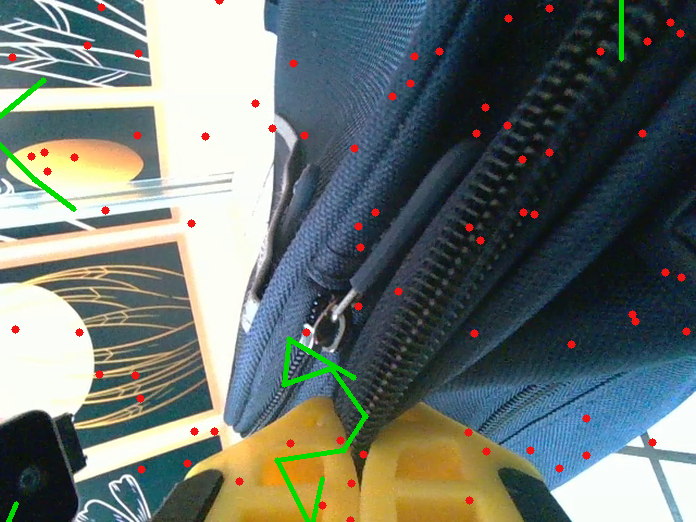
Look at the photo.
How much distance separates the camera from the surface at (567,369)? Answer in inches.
Approx. 2.9 in.
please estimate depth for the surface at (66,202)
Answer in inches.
Approx. 28.5 in.
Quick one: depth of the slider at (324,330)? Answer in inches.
Approx. 3.1 in.
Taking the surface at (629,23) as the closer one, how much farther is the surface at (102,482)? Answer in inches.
Approx. 23.9 in.
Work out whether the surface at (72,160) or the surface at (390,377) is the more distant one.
The surface at (72,160).
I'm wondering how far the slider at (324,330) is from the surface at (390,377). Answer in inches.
Approx. 0.7 in.
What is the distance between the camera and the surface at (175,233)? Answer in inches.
Approx. 30.9 in.
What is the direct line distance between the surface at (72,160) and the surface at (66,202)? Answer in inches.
Approx. 4.6 in.
